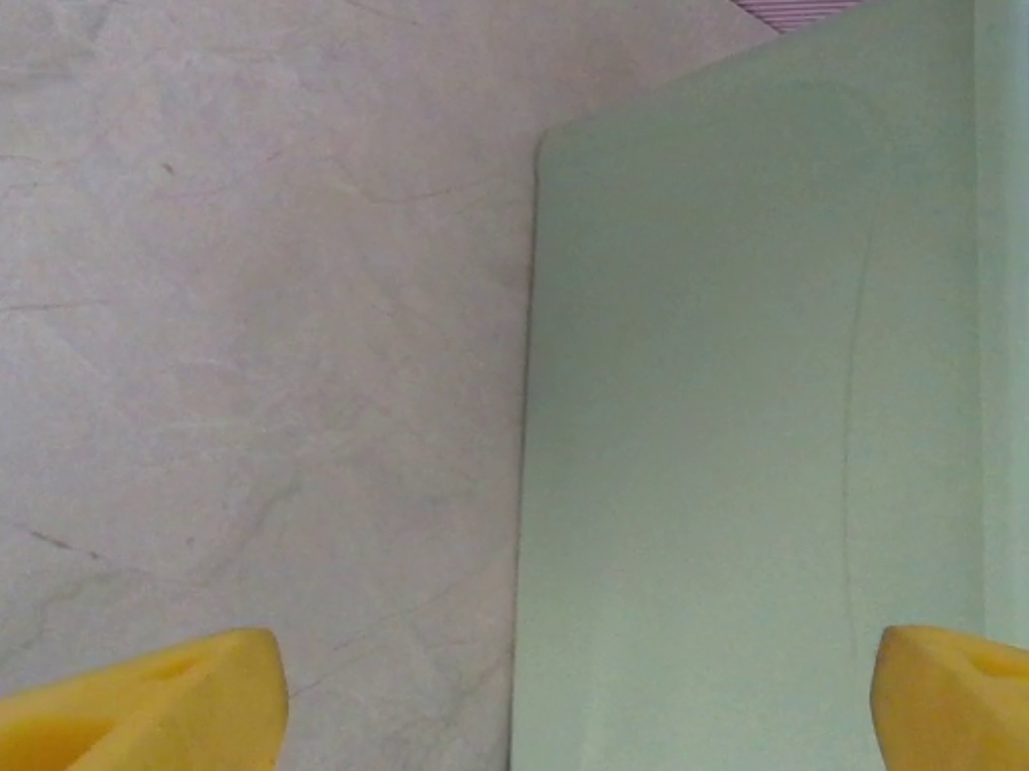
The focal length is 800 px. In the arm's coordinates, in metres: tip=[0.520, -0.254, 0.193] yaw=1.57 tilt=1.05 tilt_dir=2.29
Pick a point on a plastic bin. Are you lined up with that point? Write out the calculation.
Plastic bin: at (822, 275)
Going straight down, the gripper lands at: (35, 580)
Offset right in the picture ≈ 0.155 m
Offset up in the picture ≈ 0.086 m
Picture right, in the arm's axes = (cos(yaw), sin(yaw)) = (cos(1.57), sin(1.57)) = (0.001, 1.000)
Picture up, in the arm's axes = (-sin(yaw), cos(yaw)) = (-1.000, 0.001)
Move = offset right × picture right + offset up × picture up = 0.155 × (0.001, 1.000) + 0.086 × (-1.000, 0.001) = (-0.086, 0.155) m
Target = tip + move = (0.520, -0.254) + (-0.086, 0.155) = (0.434, -0.099) m
Length of the move = √((-0.086)² + 0.155²) = 0.177 m
Lined up (within 0.02 m)? 0.177 ≥ 0.02, so no
